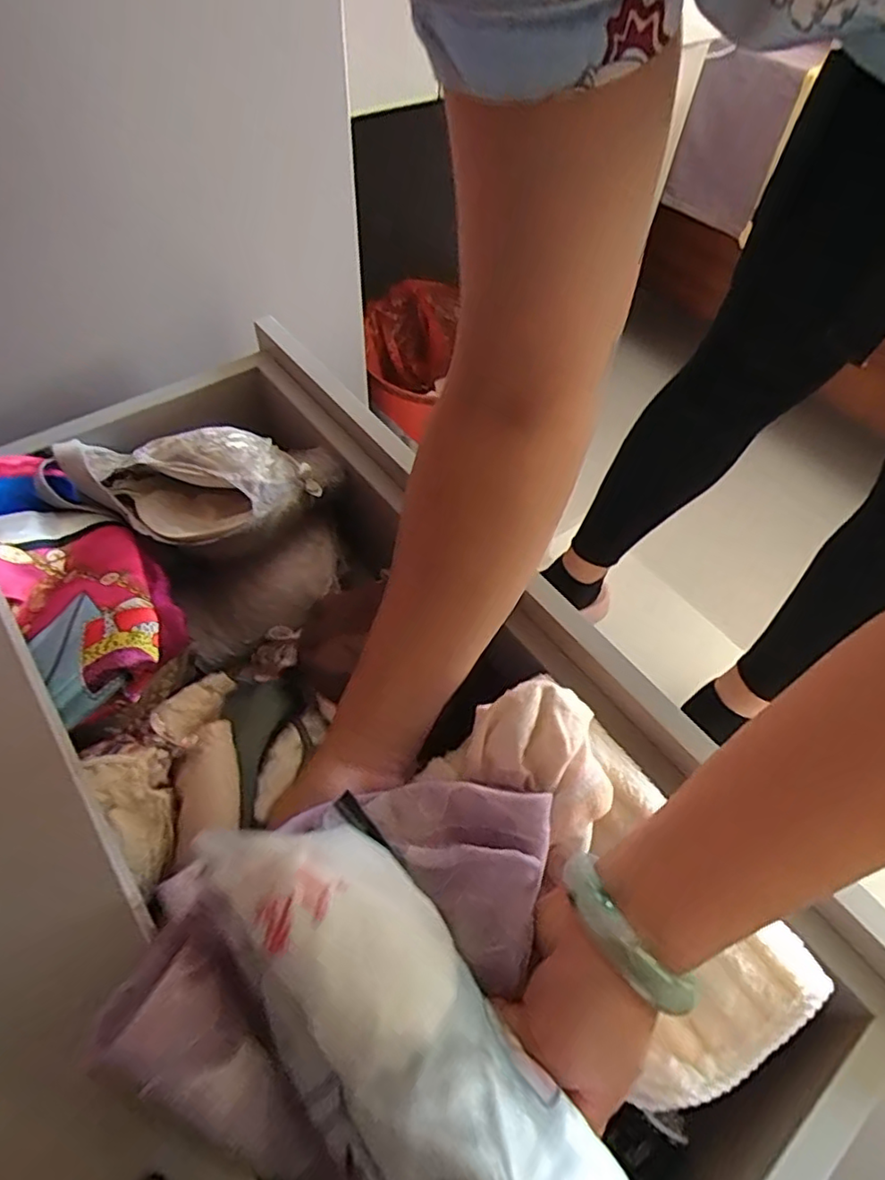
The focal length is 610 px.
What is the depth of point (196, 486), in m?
0.450
